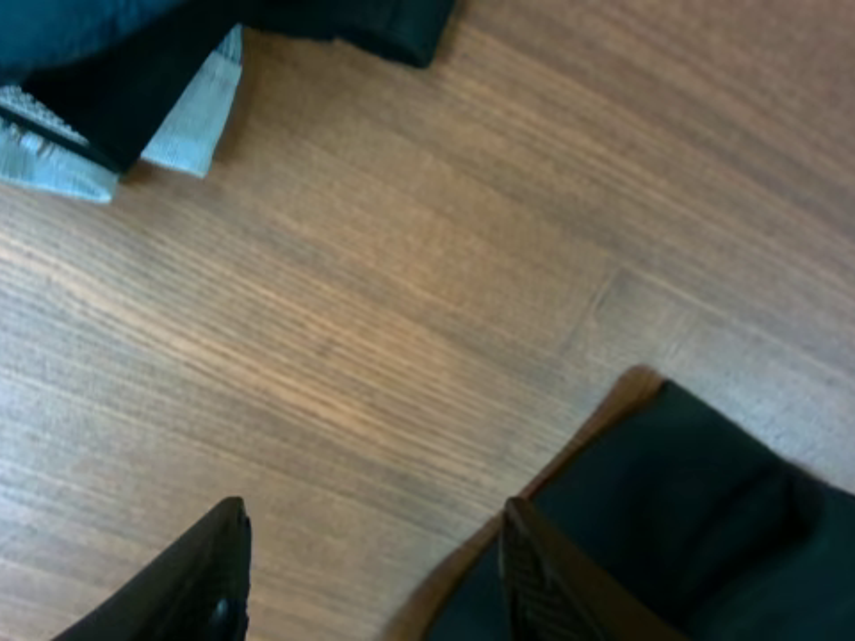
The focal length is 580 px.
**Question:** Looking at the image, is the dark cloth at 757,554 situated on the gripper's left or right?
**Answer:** The answer is right.

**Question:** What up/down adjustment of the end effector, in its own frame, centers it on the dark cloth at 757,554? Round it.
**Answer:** Move 0.11 meters down.

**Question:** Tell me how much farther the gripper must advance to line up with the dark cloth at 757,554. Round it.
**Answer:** The dark cloth at 757,554: 0.09 meters.

